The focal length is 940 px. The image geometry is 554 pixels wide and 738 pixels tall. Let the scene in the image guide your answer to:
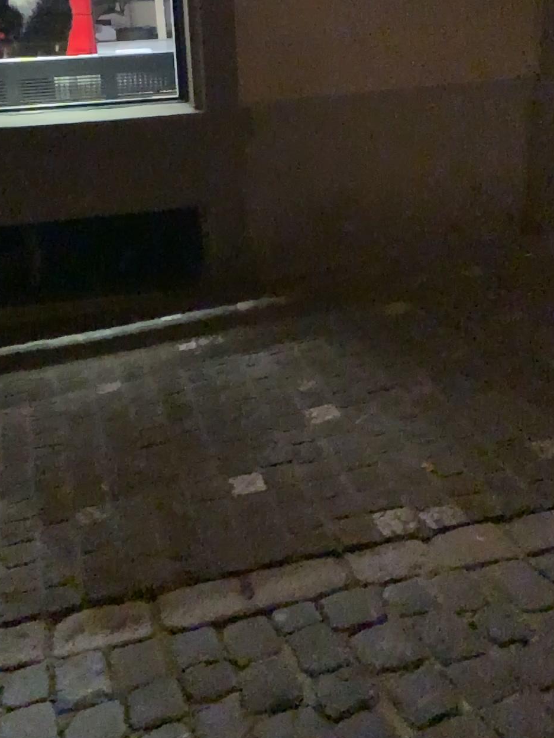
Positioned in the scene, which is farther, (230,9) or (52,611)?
(230,9)

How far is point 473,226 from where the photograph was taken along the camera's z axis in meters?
4.31

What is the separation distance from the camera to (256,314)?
3.88 meters

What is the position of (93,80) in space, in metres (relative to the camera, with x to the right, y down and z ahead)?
(-0.80, -1.26, 3.98)

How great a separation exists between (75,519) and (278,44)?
7.08 feet

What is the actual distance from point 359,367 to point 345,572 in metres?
1.11

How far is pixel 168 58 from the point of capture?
158 inches

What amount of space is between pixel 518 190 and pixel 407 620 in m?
2.64

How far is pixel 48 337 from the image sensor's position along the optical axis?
3831mm

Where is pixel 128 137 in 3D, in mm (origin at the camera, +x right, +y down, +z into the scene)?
(-607, -945, 3766)

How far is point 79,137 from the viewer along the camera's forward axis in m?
3.71

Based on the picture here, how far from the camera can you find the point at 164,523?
262 cm

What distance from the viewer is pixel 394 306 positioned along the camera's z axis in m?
3.82

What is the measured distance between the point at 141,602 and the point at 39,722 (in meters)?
0.40

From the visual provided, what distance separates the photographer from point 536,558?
2369mm

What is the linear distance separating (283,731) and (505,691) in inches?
17.9

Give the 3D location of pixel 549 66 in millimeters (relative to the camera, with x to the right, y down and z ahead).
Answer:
(1217, -1347, 4138)

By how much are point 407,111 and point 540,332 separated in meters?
1.19

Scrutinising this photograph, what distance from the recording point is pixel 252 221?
13.3ft
